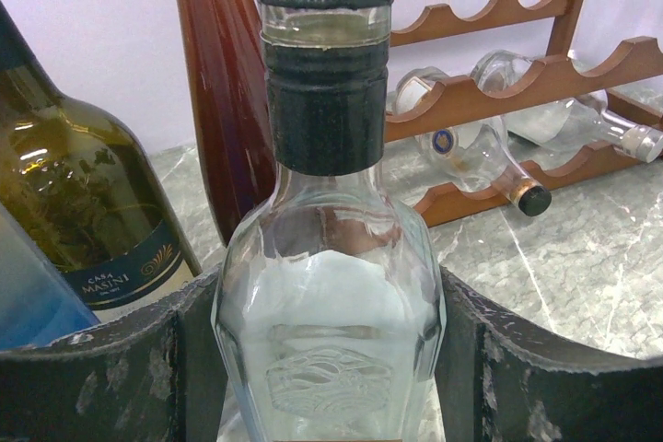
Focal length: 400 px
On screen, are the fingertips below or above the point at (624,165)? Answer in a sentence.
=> The fingertips appear below the point at (624,165) in the picture.
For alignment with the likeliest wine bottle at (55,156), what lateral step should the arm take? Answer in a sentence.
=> The arm's lateral step to align the jaws with the likeliest wine bottle at (55,156) is 12 cm to the left.
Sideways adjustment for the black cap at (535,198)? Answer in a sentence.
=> For the fingers to line up with the black cap at (535,198), the hand should shift 17 cm to the right.
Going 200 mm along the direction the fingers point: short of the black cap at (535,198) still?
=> no
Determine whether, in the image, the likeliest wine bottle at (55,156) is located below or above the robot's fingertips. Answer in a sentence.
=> In the image, the likeliest wine bottle at (55,156) is above the robot's fingertips.
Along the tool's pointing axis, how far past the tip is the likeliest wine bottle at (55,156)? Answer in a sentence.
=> In the gripper's forward direction, the gap from the tips to the likeliest wine bottle at (55,156) measures 5 cm.
